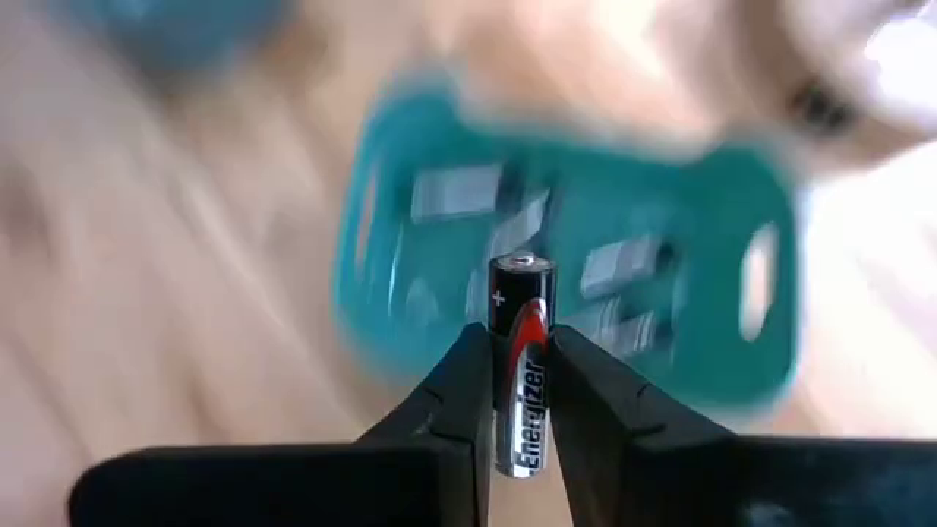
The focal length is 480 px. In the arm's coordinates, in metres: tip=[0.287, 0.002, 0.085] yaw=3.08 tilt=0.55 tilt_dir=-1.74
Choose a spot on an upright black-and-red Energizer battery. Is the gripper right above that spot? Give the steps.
Upright black-and-red Energizer battery: at (521, 360)
Going straight down, the gripper lands at: (524, 344)
Gap right in the image ≈ -0.004 m
Gap up in the image ≈ -0.003 m
Image right, in the arm's axes = (cos(yaw), sin(yaw)) = (cos(3.08), sin(3.08)) = (-0.998, 0.062)
Image up, in the arm's axes = (-sin(yaw), cos(yaw)) = (-0.062, -0.998)
Move = gap right × image right + gap up × image up = -0.004 × (-0.998, 0.062) + (-0.003) × (-0.062, -0.998) = (0.004, 0.003) m
Goal = tip + move = (0.287, 0.002) + (0.004, 0.003) = (0.291, 0.005) m
Distance to move = √(0.004² + 0.003²) = 0.005 m
Lined up (within 0.02 m)? 0.005 < 0.02, so yes
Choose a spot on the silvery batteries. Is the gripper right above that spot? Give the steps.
Silvery batteries: at (615, 267)
Going straight down, the gripper lands at: (524, 344)
Gap right in the image ≈ 0.056 m
Gap up in the image ≈ 0.036 m
Image right, in the arm's axes = (cos(yaw), sin(yaw)) = (cos(3.08), sin(3.08)) = (-0.998, 0.062)
Image up, in the arm's axes = (-sin(yaw), cos(yaw)) = (-0.062, -0.998)
Move = gap right × image right + gap up × image up = 0.056 × (-0.998, 0.062) + 0.036 × (-0.062, -0.998) = (-0.058, -0.032) m
Goal = tip + move = (0.287, 0.002) + (-0.058, -0.032) = (0.229, -0.030) m
Distance to move = √((-0.058)² + (-0.032)²) = 0.066 m
Lined up (within 0.02 m)? 0.066 ≥ 0.02, so no
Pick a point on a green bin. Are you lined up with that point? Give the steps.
Green bin: at (571, 293)
Going straight down, the gripper lands at: (524, 344)
Gap right in the image ≈ 0.036 m
Gap up in the image ≈ 0.023 m
Image right, in the arm's axes = (cos(yaw), sin(yaw)) = (cos(3.08), sin(3.08)) = (-0.998, 0.062)
Image up, in the arm's axes = (-sin(yaw), cos(yaw)) = (-0.062, -0.998)
Move = gap right × image right + gap up × image up = 0.036 × (-0.998, 0.062) + 0.023 × (-0.062, -0.998) = (-0.037, -0.021) m
Goal = tip + move = (0.287, 0.002) + (-0.037, -0.021) = (0.250, -0.019) m
Distance to move = √((-0.037)² + (-0.021)²) = 0.043 m
Lined up (within 0.02 m)? 0.043 ≥ 0.02, so no
